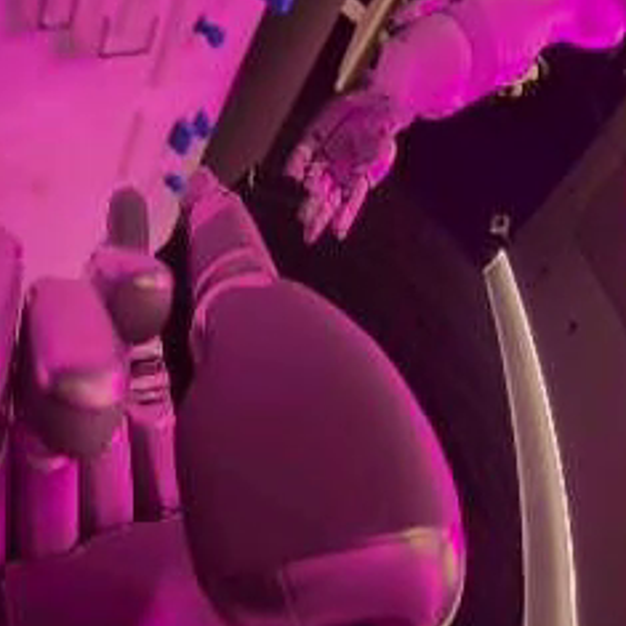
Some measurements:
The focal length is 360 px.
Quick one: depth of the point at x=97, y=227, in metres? 0.243m.
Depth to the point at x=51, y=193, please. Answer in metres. 0.167m.
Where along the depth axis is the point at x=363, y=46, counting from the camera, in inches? 54.9in.
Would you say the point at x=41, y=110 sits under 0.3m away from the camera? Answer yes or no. Yes.
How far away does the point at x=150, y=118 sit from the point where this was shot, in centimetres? 22.7cm.
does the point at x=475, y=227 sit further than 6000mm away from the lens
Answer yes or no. No.
